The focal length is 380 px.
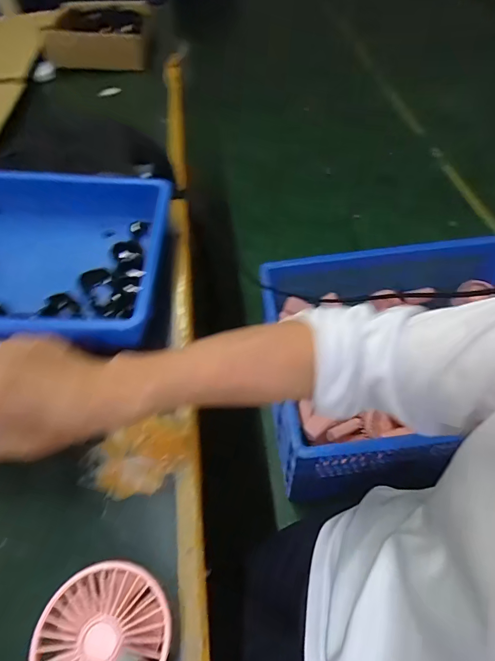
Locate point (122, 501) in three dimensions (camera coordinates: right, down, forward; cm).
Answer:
(-11.3, 15.4, 35.1)

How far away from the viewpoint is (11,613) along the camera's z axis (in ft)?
1.000

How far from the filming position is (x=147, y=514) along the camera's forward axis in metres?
0.344

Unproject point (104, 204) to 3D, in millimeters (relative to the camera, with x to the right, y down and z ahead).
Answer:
(-197, -175, 532)

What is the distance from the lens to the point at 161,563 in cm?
32.2

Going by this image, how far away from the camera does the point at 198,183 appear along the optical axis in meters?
1.616

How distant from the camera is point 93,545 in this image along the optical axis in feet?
1.087

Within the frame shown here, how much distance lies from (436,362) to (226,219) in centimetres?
154.9

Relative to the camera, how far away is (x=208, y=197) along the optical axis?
5.409ft

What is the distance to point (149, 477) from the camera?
0.360 metres

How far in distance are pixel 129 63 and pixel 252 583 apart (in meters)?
0.965

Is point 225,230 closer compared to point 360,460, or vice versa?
point 360,460

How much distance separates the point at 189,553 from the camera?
1.070 feet

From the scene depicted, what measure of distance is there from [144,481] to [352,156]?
167.3 centimetres

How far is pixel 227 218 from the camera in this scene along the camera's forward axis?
5.595 feet

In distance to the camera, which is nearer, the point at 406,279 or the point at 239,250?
the point at 406,279

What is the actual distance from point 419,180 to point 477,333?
55.41 inches

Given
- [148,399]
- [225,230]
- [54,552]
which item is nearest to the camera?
[148,399]

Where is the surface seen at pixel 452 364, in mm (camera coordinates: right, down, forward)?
(138, 22, 255)

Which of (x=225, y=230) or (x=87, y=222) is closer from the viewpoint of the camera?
(x=87, y=222)

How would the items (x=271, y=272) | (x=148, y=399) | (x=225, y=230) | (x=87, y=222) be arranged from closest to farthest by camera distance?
(x=148, y=399)
(x=87, y=222)
(x=271, y=272)
(x=225, y=230)

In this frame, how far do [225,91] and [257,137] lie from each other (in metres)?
0.216

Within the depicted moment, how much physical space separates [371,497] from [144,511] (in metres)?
0.282
